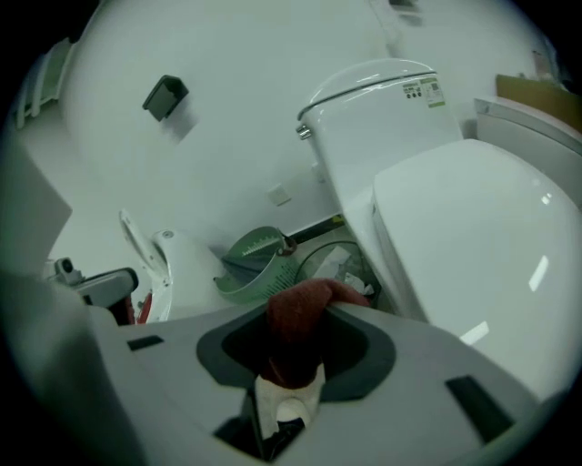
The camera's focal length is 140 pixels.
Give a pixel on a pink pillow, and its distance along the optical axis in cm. not in this picture
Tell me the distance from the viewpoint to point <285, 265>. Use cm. 49.9
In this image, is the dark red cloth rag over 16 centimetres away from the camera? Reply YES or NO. NO
